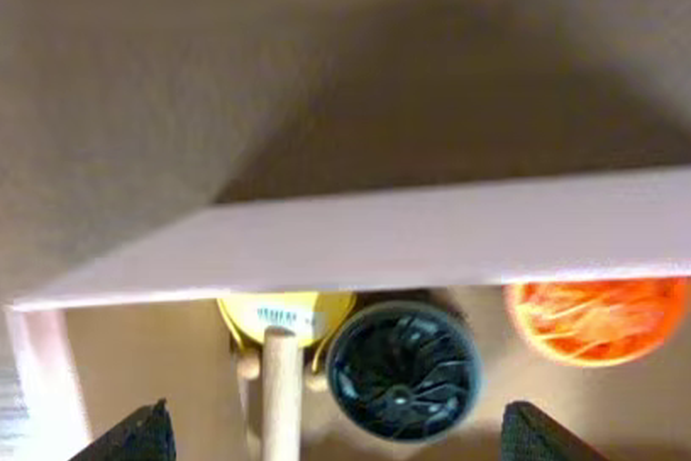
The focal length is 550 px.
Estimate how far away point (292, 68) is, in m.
0.192
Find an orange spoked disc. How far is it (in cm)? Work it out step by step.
Position in the image: (600, 322)
Edges: (518, 325), (680, 320)
Apparent span = √((680 − 518)² + (325 − 320)²) = 162 px
Real span ≈ 4.8 cm
Distance from the camera = focal length × real span ÷ apparent span = 550 × 4.8 ÷ 162 = 16.3 cm
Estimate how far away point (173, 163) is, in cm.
20.8
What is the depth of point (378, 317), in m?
0.183
